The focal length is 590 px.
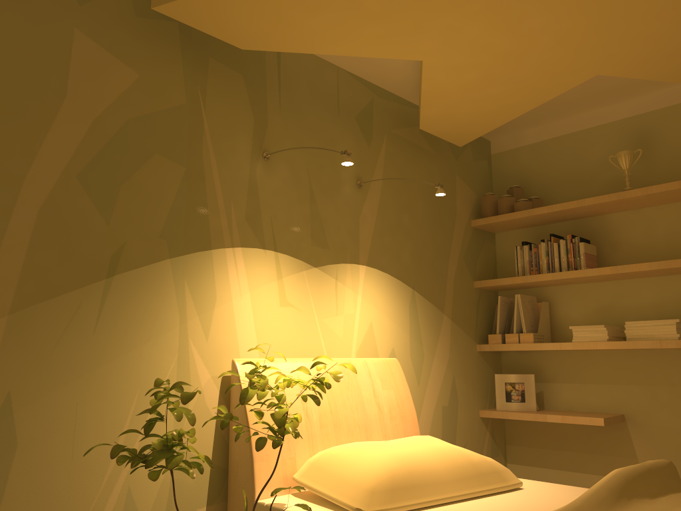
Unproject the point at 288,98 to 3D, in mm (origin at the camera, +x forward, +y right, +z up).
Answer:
(2803, -248, 748)

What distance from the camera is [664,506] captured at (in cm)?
189

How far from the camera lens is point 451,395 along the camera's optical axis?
3.45 metres

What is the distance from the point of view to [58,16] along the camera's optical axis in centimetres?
206

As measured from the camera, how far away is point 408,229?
3352 millimetres

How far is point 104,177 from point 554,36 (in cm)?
182

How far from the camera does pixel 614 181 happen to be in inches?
139

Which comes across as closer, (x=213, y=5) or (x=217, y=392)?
(x=213, y=5)

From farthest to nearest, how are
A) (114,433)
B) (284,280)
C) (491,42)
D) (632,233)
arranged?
1. (632,233)
2. (284,280)
3. (491,42)
4. (114,433)

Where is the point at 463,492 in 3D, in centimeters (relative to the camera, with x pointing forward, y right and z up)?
(212, 44, -85)

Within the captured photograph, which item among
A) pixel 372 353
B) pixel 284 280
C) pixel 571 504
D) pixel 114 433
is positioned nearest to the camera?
pixel 571 504

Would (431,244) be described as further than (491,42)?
Yes

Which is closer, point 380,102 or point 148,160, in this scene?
point 148,160

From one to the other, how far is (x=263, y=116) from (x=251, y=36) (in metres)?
0.41

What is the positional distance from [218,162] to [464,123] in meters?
1.44

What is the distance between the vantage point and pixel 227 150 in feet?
8.23

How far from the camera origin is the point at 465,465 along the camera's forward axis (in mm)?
2215

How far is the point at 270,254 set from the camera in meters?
2.60

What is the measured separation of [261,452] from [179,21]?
1.74 meters

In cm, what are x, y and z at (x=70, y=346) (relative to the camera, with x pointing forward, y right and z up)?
(195, -89, -30)

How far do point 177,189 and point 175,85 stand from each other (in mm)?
426

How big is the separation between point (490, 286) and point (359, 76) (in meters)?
1.52

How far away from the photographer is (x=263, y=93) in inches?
106
